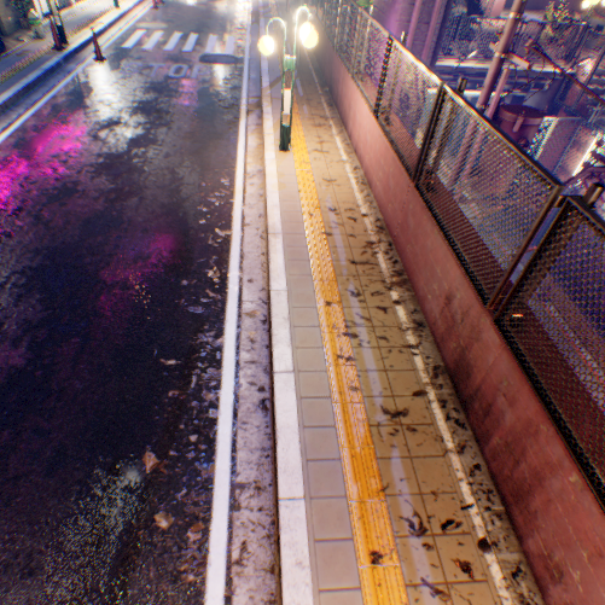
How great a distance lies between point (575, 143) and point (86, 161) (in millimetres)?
17292

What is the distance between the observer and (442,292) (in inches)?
179

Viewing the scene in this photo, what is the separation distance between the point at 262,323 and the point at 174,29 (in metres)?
18.5

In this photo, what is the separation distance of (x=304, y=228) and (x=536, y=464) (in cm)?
461

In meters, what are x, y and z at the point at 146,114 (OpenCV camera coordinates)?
(-4.01, -4.78, 10.26)

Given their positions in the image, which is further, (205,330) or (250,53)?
(250,53)

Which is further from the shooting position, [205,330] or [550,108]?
[550,108]

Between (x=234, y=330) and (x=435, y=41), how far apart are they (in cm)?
1165

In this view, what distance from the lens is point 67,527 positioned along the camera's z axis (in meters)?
3.07

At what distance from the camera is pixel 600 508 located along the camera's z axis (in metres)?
2.30

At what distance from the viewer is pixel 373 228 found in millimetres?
6591

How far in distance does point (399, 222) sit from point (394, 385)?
2792 millimetres

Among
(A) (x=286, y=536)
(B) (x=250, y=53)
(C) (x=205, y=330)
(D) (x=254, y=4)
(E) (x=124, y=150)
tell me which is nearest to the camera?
(A) (x=286, y=536)

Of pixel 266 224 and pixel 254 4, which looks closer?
pixel 266 224

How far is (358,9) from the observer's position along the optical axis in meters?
8.46

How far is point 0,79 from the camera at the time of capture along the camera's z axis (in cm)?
1072

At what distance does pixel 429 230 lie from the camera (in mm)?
4962

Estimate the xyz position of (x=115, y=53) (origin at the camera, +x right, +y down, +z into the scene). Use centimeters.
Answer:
(-666, -873, 1433)

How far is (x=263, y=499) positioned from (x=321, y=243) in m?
3.94

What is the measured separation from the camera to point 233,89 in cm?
1227

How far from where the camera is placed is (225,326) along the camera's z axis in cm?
496

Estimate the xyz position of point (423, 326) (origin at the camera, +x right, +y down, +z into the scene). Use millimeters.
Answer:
(1515, 325, 4911)

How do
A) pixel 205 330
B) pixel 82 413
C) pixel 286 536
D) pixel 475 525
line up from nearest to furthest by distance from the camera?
pixel 286 536 → pixel 475 525 → pixel 82 413 → pixel 205 330
